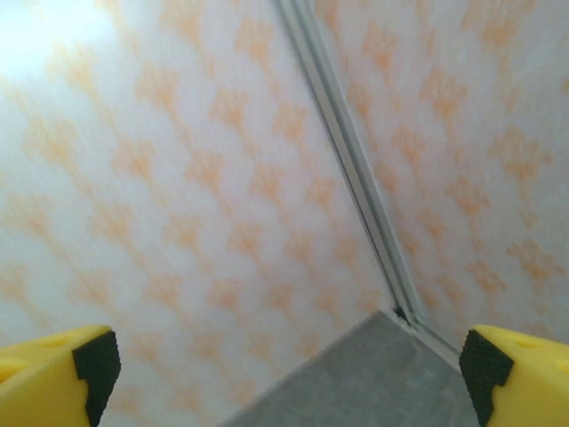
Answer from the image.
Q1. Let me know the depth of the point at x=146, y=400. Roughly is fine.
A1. 54 cm.

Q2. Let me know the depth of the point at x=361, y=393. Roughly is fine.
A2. 55 cm.

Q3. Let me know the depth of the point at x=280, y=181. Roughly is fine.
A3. 54 cm.

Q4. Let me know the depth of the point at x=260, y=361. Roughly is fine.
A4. 61 cm.

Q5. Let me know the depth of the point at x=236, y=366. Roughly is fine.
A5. 59 cm.

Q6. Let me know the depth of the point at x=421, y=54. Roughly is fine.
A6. 33 cm.

